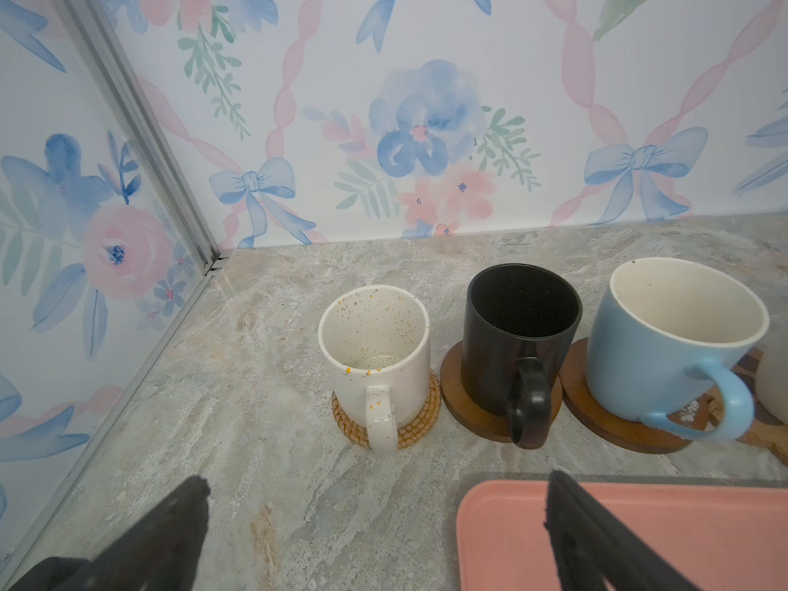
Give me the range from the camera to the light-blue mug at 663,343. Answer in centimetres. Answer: 20.6
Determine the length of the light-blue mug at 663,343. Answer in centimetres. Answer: 11.7
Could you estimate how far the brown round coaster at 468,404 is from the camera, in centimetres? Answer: 30.1
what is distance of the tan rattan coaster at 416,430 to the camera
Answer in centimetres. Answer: 29.6
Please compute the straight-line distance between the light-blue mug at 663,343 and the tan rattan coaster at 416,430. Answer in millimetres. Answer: 187
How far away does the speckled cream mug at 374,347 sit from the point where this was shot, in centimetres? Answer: 33.7
